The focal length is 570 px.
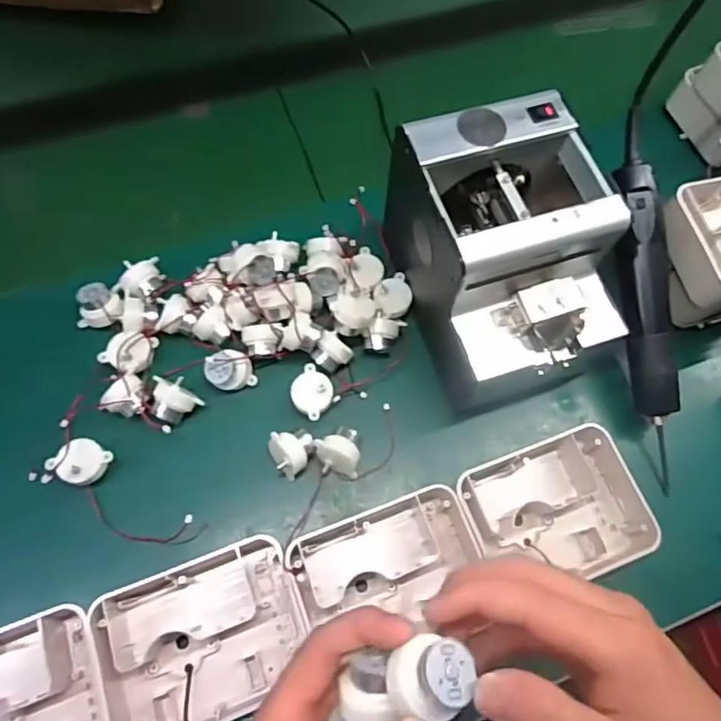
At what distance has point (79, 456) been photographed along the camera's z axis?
1.371 feet

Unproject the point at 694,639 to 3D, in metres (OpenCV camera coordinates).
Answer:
(0.555, 0.464, 0.935)

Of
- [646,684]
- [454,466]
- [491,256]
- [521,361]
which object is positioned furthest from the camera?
[454,466]

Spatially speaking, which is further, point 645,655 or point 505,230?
point 505,230

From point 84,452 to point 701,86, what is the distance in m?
0.64

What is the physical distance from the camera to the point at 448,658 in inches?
8.93

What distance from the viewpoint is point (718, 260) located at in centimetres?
44.9

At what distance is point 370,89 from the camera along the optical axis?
0.61 m

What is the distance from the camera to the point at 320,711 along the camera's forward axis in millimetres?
256

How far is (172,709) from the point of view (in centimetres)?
38.2

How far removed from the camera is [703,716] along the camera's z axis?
21.9 cm

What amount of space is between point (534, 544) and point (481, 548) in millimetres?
56

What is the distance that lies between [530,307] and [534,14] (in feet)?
2.02

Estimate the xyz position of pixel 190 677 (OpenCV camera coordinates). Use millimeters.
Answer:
(-112, 210, 385)

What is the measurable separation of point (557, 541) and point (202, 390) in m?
0.30

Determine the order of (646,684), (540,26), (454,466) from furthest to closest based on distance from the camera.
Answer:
(540,26) > (454,466) > (646,684)

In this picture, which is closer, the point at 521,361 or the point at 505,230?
the point at 505,230

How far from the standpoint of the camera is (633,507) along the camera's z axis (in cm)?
43.2

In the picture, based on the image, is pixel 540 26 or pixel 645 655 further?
pixel 540 26

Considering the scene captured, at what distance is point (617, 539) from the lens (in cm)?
42.7

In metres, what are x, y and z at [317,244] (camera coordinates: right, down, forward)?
(-0.037, -0.101, 0.494)

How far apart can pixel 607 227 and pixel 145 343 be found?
352mm

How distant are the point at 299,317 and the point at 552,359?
194 mm
